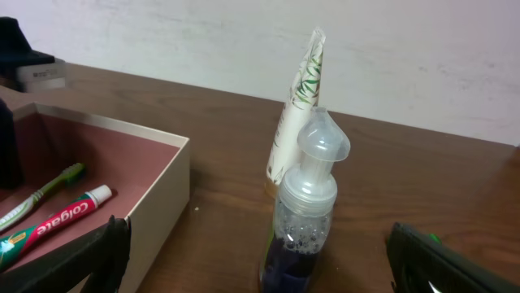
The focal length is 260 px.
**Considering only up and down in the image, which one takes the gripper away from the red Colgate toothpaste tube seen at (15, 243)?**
up

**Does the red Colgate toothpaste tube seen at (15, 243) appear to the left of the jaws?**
yes

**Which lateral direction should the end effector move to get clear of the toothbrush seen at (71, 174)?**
right

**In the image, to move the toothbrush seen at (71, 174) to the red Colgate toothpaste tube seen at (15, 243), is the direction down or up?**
down

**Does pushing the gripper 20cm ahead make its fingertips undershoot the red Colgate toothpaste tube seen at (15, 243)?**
no

